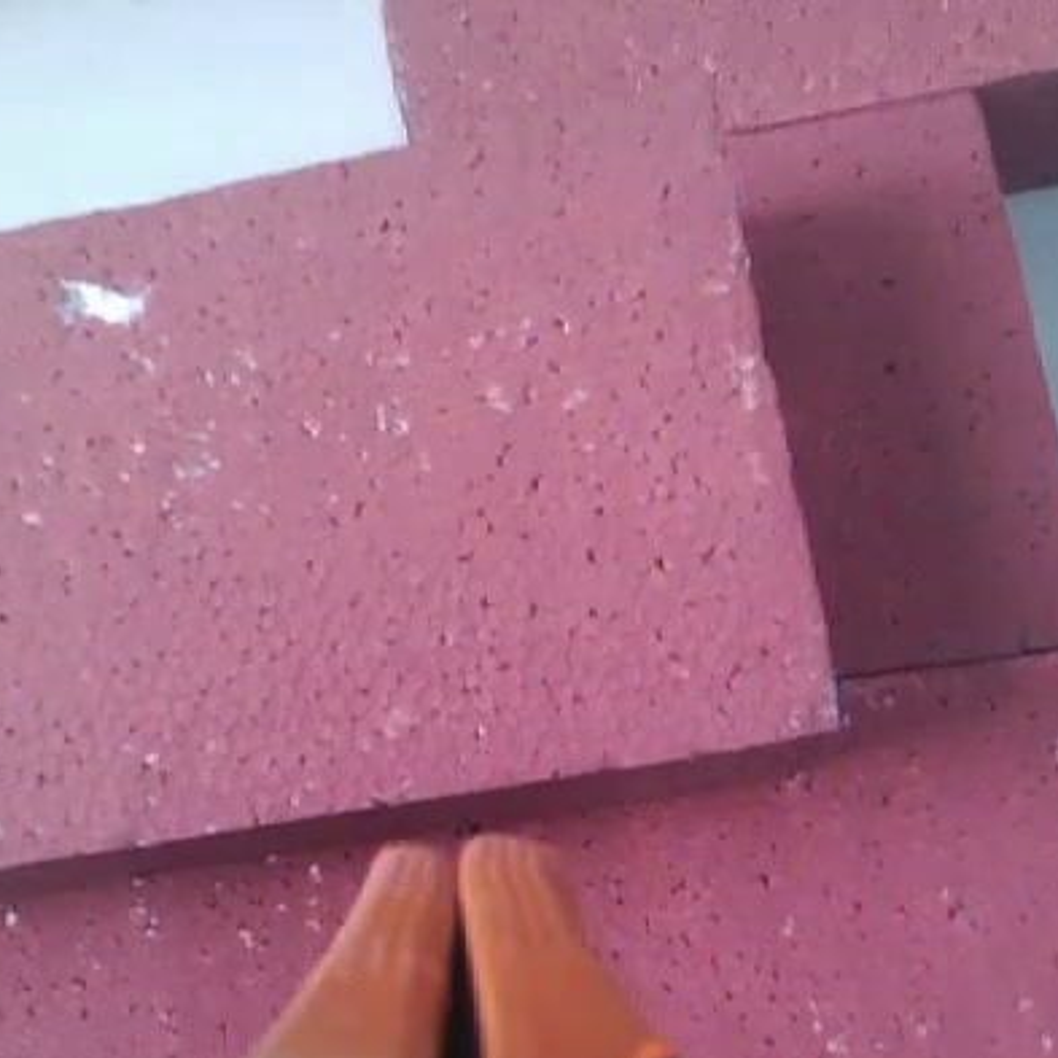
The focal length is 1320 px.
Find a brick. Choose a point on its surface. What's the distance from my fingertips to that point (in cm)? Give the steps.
Where the fingertips would meet: pixel (463, 942), depth ≈ 12.0 cm
Brick: pixel (889, 281), depth ≈ 27.7 cm
Forward = object depth - fingertip depth = 27.7 - 12.0 = 15.7 cm
Right of the fingertips ≈ 8.8 cm
Down from the fingertips ≈ -9.6 cm
Straight-line distance = sqrt(forward^2 + right^2 + down^2) = sqrt(15.7^2 + 8.8^2 + (-9.6)^2) = 20.4 cm
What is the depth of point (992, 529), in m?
0.261
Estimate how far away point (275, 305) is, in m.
0.241
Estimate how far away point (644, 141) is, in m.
0.237
